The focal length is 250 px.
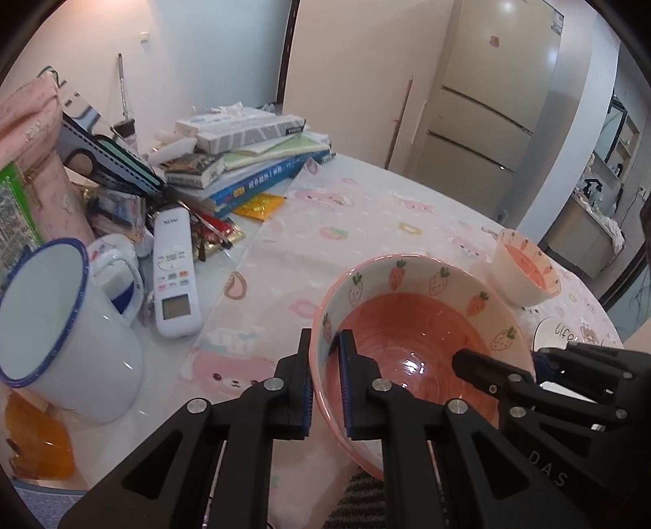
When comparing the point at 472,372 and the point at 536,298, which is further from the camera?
the point at 536,298

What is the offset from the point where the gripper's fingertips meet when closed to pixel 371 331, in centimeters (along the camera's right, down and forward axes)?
(2.9, 0.2, 1.6)

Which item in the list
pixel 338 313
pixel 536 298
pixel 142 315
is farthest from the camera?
pixel 536 298

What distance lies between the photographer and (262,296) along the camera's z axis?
21.6 cm

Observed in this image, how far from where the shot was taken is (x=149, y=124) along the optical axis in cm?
150.6

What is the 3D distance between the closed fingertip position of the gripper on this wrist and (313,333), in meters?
0.038

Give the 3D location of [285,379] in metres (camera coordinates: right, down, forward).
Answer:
(-0.014, 0.038, 0.083)

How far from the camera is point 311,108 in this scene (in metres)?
1.439

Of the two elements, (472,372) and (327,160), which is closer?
(472,372)

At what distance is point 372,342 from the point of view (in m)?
0.148

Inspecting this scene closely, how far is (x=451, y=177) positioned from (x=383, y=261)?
48.14 inches

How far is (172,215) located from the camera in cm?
22.5

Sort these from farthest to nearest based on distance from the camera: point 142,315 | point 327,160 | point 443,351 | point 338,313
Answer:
1. point 327,160
2. point 142,315
3. point 443,351
4. point 338,313

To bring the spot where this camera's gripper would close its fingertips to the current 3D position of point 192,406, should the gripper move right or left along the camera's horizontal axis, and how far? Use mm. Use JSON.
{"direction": "left", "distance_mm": 41}

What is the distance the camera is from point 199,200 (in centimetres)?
24.5

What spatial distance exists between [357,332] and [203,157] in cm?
25.5

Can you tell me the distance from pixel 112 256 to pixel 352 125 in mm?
1668

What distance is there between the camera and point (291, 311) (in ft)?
0.694

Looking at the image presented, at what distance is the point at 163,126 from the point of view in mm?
1677

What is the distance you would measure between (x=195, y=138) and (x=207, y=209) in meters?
0.124

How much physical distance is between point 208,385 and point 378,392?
13.7 centimetres

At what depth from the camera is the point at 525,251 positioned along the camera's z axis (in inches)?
11.48

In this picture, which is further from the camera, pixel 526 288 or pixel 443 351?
pixel 526 288

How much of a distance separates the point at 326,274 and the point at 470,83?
1.159 metres

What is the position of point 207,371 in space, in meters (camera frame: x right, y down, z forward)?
(-0.087, 0.075, 0.161)

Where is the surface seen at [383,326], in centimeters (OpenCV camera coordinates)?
(3.6, 3.4, 14.9)

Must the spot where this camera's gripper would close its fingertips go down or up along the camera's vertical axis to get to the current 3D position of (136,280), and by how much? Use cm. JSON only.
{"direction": "up", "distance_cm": 2.7}
